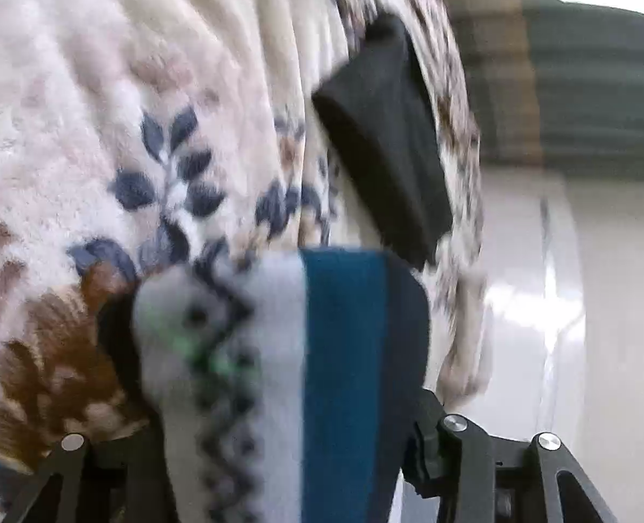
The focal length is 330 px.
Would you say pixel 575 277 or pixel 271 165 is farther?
pixel 575 277

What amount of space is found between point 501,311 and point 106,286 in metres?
1.10

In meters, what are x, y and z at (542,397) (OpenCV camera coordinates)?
(0.667, 0.399, 0.768)

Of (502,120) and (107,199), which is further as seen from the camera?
(502,120)

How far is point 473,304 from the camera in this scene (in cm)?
72.8

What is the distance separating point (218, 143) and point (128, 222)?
72 millimetres

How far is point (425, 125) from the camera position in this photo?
1.300ft

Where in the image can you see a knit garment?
(339, 364)

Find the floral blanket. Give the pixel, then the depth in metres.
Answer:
(63, 121), 0.097 metres

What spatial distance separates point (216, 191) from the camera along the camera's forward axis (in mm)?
175

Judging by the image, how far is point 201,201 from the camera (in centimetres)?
16.7

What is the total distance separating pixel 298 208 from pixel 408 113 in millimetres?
195

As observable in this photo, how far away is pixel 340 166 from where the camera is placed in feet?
0.97

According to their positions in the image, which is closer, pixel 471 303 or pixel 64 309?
pixel 64 309

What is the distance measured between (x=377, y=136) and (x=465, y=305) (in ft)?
1.92

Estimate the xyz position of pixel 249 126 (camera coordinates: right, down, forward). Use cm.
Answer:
(-4.5, -8.6, 19.3)

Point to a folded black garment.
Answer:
(387, 143)

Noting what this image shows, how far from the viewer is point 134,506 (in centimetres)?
4.6

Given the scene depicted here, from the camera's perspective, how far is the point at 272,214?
21.7cm

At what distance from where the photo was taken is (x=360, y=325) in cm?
6.1
